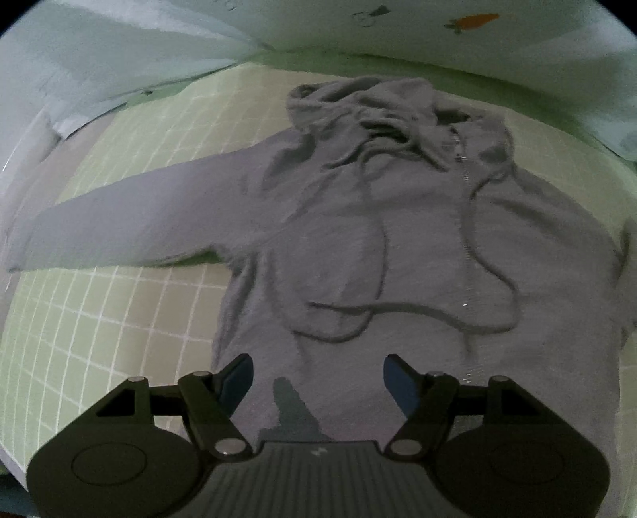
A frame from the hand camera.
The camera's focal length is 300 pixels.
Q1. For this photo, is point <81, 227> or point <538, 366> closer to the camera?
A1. Point <538, 366>

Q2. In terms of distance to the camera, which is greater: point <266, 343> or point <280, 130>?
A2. Point <280, 130>

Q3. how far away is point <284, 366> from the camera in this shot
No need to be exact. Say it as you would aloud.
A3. Eight inches

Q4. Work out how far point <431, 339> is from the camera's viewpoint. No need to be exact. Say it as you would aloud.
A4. Eight inches

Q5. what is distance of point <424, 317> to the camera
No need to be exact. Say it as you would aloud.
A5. Eight inches

